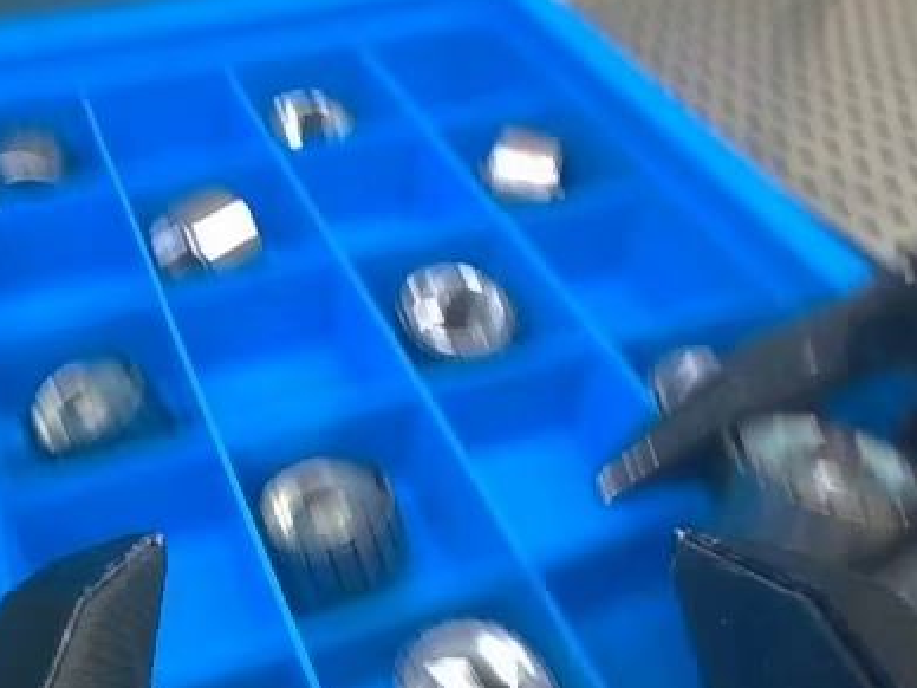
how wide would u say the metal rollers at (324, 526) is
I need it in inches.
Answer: 1.2 in
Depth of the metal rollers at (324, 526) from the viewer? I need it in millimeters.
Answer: 213 mm
